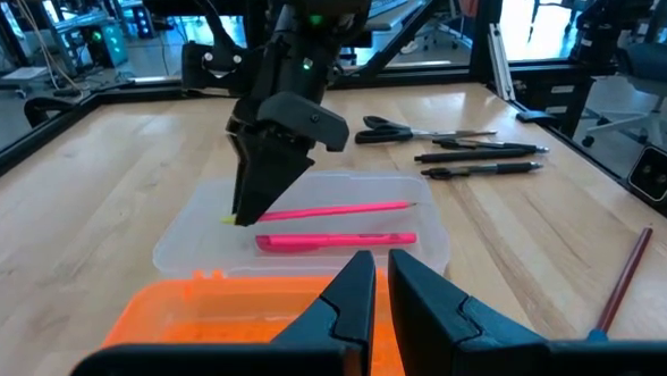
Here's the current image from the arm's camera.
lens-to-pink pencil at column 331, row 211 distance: 34 centimetres
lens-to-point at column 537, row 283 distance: 27 centimetres
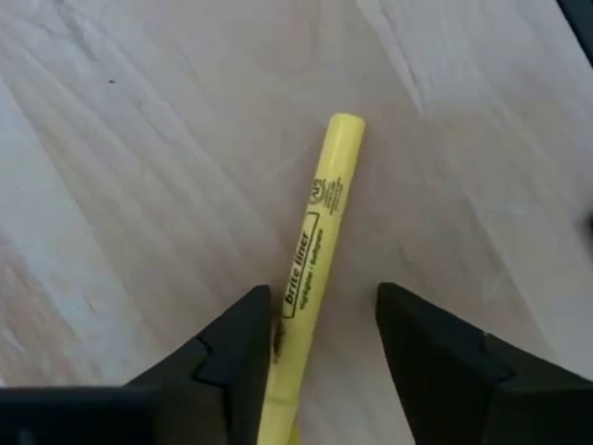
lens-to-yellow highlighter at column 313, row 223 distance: 9 centimetres
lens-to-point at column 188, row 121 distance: 9 centimetres
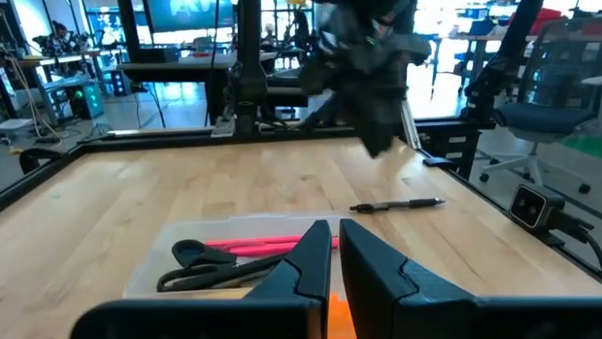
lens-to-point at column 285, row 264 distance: 7 centimetres
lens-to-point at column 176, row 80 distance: 117 centimetres
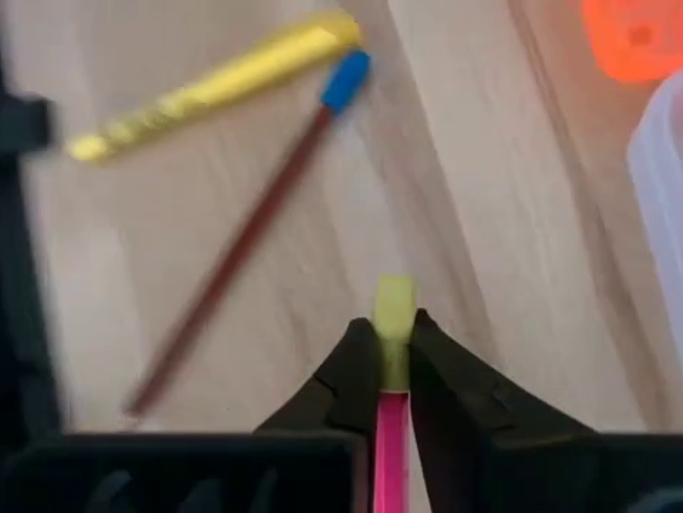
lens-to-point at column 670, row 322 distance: 14 centimetres
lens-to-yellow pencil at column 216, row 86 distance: 19 centimetres
